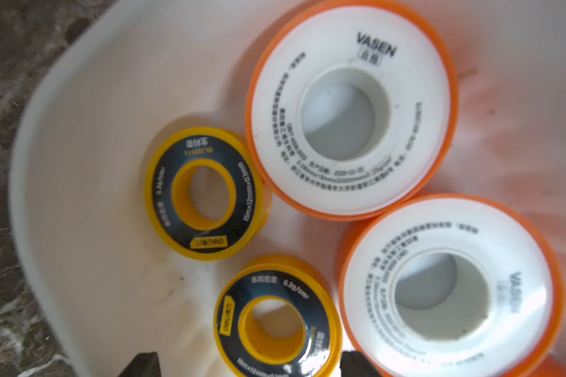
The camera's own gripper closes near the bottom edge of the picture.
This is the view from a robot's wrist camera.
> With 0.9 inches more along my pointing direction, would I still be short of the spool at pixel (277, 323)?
yes
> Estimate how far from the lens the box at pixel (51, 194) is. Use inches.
3.8
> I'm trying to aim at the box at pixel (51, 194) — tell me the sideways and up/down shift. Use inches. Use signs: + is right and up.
(-2.5, +1.8)
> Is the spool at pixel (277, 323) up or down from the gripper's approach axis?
down
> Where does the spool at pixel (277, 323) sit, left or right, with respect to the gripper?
right
